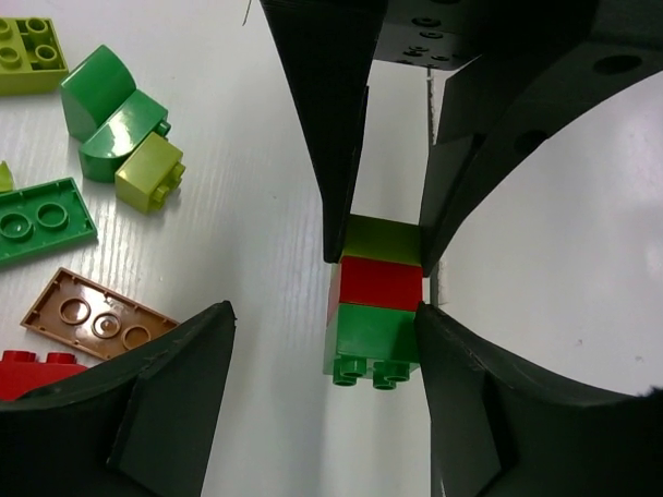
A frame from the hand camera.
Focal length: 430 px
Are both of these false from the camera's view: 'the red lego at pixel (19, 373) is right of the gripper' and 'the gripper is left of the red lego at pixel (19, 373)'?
yes

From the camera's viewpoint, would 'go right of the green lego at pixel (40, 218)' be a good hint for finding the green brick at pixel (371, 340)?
yes

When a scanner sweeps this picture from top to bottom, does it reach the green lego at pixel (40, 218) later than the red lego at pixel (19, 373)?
no

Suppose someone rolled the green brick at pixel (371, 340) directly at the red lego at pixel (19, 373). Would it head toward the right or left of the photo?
left

